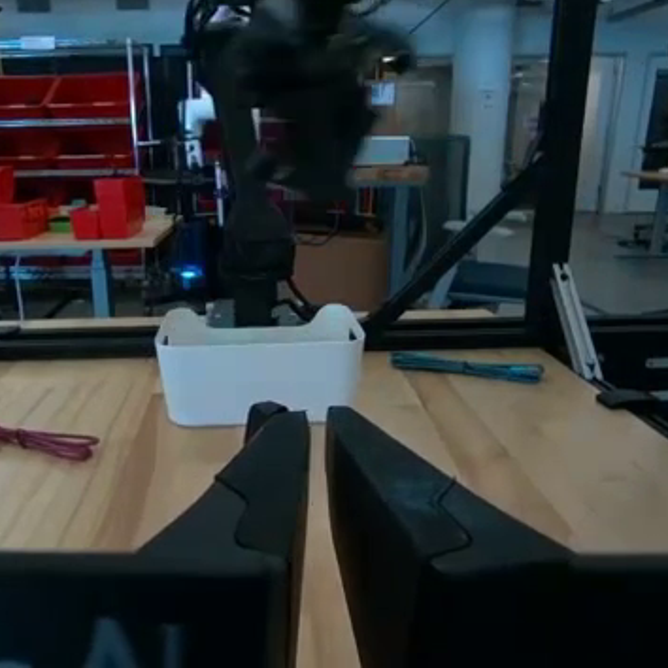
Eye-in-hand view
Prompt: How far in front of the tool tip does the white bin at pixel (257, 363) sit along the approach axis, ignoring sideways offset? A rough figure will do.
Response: 41 cm

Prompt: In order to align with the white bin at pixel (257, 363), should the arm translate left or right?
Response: Left

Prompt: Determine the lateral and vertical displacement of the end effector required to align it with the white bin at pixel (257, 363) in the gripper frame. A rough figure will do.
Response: 2 cm left, then 16 cm down

